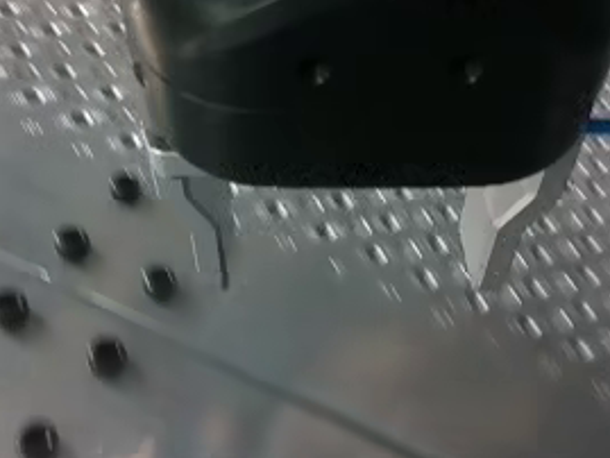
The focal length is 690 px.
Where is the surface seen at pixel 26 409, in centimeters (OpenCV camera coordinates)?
(-7.1, 4.6, 17.5)

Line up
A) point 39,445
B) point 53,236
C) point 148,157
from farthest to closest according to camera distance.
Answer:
point 148,157
point 53,236
point 39,445

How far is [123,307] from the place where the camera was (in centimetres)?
20.3

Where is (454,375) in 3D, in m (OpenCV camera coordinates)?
(0.048, 0.047, 0.220)

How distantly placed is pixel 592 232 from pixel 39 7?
9.90 inches

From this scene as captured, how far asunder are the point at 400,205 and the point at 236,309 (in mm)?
88

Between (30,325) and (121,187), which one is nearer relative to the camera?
(30,325)

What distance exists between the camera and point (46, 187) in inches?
8.90

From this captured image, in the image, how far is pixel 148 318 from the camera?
20.3 centimetres

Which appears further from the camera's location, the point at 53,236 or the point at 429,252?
the point at 429,252

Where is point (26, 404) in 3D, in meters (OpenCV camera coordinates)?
(-0.071, 0.045, 0.175)

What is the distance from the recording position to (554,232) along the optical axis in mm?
285

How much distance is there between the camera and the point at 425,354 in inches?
8.77

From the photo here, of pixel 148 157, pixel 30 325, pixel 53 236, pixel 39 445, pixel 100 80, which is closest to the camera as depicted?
pixel 39 445

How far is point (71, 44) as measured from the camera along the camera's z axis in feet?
0.922

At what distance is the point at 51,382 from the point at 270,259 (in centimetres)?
8.1

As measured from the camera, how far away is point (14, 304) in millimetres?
192

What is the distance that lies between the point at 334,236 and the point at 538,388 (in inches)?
3.36

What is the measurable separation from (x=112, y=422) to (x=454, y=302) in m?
0.123

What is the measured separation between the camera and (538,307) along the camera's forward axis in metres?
0.252

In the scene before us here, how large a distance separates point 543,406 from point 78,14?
240mm

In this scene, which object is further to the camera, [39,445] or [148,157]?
[148,157]

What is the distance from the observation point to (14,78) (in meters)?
0.258
